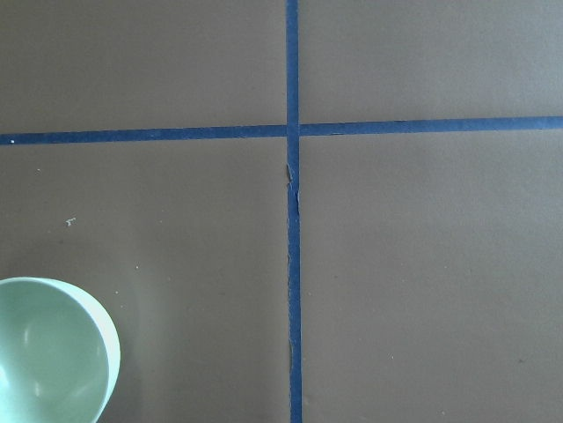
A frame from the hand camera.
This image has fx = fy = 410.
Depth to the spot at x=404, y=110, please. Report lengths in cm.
~34.0 centimeters

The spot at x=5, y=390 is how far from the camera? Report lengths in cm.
~33.9 centimeters

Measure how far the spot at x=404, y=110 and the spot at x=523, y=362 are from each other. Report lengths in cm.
~23.2 centimeters

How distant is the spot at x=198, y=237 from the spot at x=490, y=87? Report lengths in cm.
~27.5 centimeters

